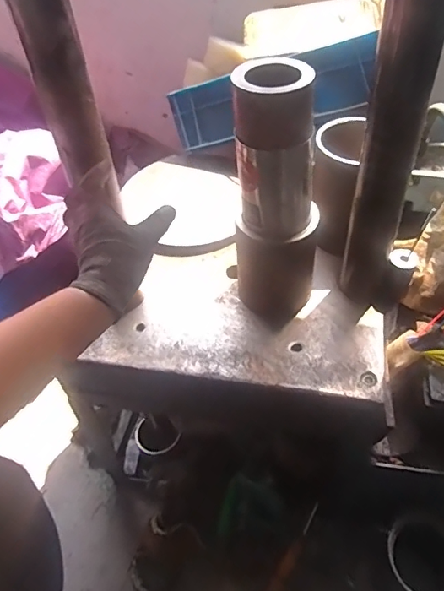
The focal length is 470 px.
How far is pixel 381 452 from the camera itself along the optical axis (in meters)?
0.735

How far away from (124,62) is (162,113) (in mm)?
154

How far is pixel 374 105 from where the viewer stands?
1.574 ft

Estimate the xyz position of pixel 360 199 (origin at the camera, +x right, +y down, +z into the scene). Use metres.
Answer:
(0.178, -0.123, 0.580)

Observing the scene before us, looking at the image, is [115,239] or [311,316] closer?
[115,239]

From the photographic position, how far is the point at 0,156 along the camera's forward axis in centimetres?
89.0

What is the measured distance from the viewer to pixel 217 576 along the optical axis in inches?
34.29

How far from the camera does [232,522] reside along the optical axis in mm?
895

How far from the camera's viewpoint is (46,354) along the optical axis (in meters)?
0.479

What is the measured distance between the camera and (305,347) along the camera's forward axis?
0.652 meters

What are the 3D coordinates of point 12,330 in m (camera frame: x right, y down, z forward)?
(-0.189, 0.029, 0.456)

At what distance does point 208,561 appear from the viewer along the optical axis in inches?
34.77

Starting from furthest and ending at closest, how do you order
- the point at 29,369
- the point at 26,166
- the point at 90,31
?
1. the point at 90,31
2. the point at 26,166
3. the point at 29,369

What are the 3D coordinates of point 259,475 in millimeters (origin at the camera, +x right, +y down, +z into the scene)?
(72, 321, 904)

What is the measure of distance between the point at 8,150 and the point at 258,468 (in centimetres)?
74.1

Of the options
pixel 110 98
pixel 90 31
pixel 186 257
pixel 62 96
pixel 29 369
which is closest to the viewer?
pixel 29 369

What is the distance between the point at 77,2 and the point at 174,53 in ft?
0.803

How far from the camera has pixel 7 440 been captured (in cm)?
105.0

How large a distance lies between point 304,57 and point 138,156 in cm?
59.8

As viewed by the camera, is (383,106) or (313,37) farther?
(313,37)

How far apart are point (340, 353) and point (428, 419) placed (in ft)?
0.583

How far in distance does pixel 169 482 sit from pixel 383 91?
753 millimetres

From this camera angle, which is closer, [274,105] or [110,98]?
[274,105]
